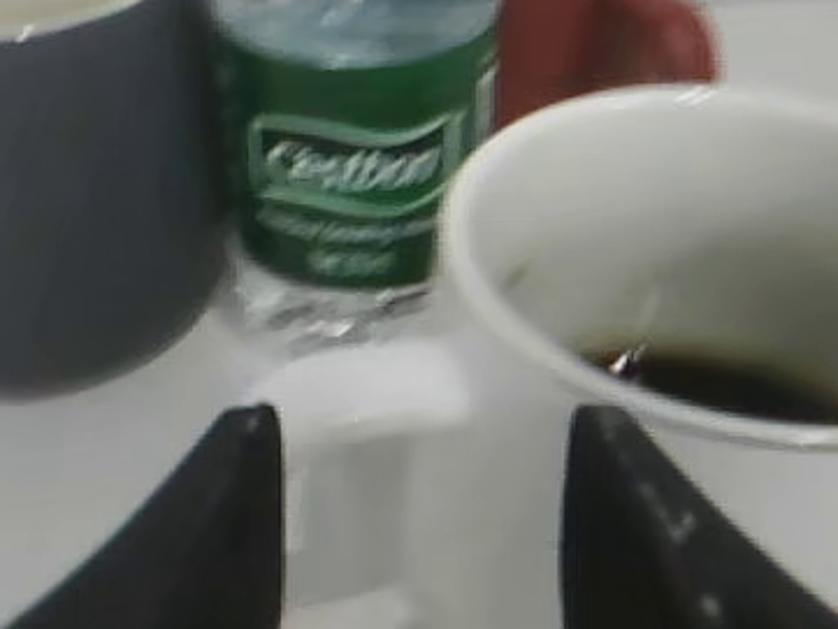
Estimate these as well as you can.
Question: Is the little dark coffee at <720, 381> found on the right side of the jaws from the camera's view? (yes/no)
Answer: yes

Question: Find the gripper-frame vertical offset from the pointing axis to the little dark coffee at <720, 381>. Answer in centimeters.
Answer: The gripper's vertical error to the little dark coffee at <720, 381>, expressed in its own frame, is 3.1 cm down.

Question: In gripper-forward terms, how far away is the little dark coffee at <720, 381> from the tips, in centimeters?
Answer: The little dark coffee at <720, 381> is 7.9 cm ahead.

